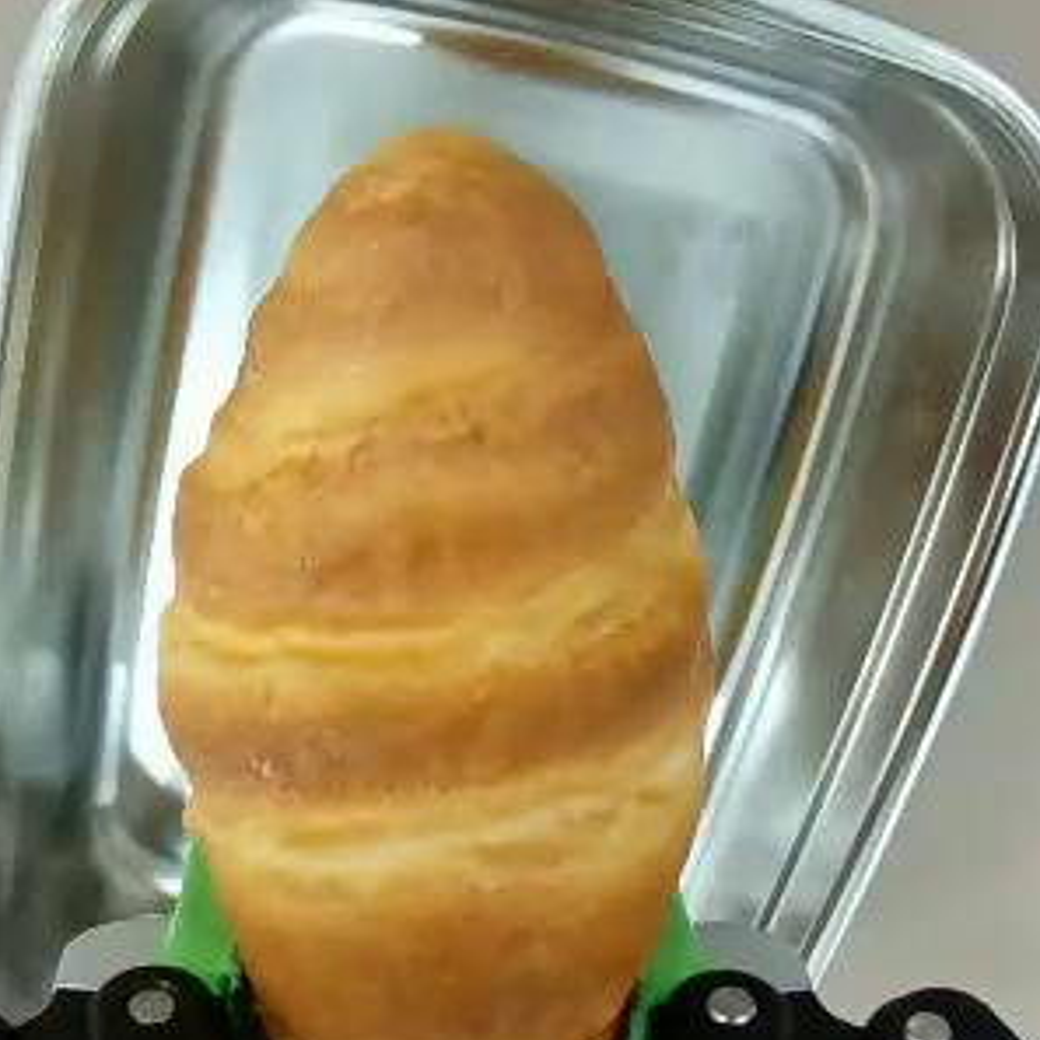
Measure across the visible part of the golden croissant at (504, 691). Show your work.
Actual span: about 5.0 cm
Opposite edges: (159, 662), (710, 709)
Span in pixels = sqrt((710 - 159)^2 + (709 - 662)^2) = 553 px
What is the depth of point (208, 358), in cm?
19.5
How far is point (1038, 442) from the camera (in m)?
0.143
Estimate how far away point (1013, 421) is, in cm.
14.7
